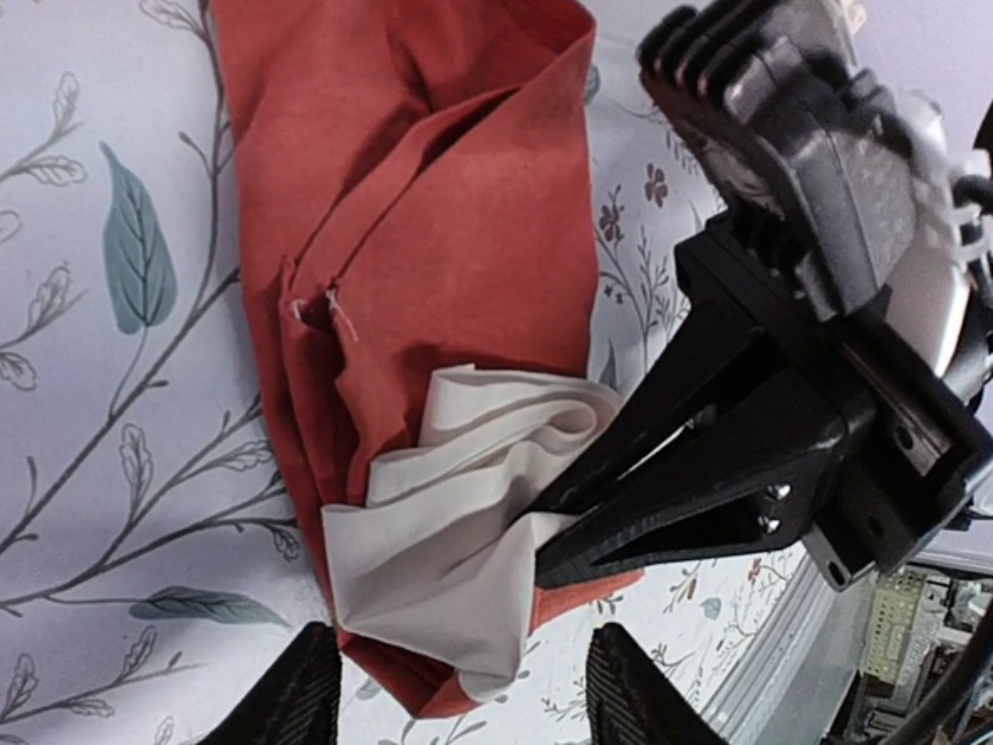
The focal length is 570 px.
the red fabric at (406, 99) forward distance from tips along the tool axis - 67 mm
L/R of the red fabric w.r.t. gripper - left
EE-frame vertical error the red fabric - up 89 mm
